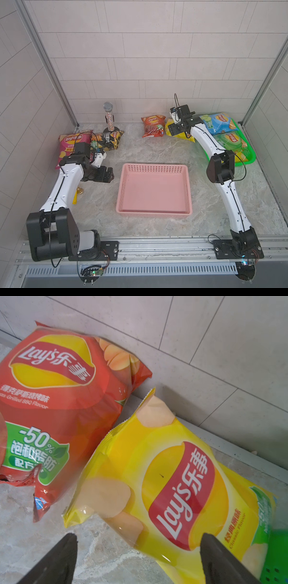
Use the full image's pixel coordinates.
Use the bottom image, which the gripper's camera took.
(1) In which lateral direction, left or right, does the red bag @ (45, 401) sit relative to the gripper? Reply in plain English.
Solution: The red bag @ (45, 401)? left.
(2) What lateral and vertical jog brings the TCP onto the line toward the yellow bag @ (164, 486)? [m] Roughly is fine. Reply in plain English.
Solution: About 0.02 m to the right and 0.00 m up.
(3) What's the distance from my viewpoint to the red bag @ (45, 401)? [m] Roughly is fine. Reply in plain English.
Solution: It's roughly 0.14 m from the lens.
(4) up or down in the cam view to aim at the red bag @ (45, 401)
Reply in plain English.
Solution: I'd say up.
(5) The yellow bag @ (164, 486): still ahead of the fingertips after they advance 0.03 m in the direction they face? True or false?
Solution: True.
